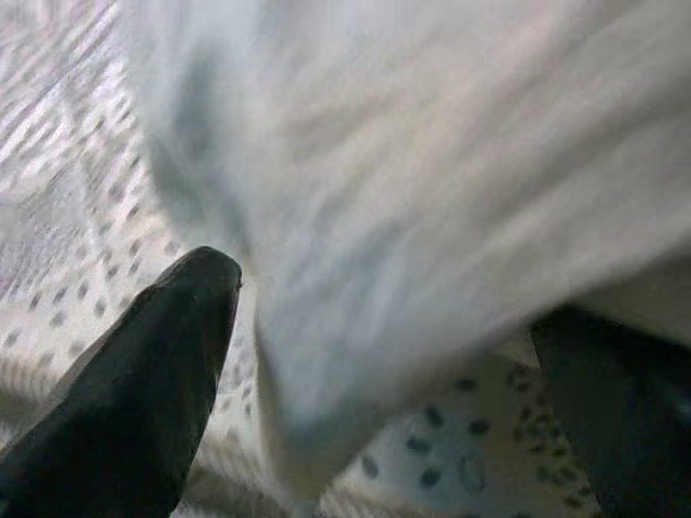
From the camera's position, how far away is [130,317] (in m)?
0.067

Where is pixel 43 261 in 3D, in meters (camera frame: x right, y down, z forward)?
(-0.166, 0.004, 0.241)

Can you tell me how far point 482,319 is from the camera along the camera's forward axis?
0.214ft

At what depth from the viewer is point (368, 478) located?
0.502 ft

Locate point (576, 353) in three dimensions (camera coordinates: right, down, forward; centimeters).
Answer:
(3.6, 1.6, 6.9)

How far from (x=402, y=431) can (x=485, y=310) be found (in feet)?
0.360

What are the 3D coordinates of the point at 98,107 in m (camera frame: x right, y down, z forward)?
(-0.174, -0.103, 0.308)

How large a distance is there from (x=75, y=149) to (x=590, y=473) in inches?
12.74

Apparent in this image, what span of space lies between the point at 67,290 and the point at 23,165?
0.396 ft

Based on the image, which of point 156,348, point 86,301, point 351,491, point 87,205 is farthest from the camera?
point 87,205

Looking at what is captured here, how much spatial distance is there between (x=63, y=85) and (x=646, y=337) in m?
0.396

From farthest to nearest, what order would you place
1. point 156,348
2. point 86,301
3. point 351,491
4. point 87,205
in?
1. point 87,205
2. point 86,301
3. point 351,491
4. point 156,348

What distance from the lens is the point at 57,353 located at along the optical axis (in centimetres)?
20.8

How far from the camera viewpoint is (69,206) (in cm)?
26.0

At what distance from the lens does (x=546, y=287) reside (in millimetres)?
64

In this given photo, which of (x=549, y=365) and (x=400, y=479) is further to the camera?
(x=400, y=479)

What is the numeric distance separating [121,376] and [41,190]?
0.273 m

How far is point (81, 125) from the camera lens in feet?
0.985

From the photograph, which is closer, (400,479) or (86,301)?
(400,479)

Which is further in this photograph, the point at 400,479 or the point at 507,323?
the point at 400,479

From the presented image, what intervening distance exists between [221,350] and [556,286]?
0.206 ft

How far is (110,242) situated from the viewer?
0.238m

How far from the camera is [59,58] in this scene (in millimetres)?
353
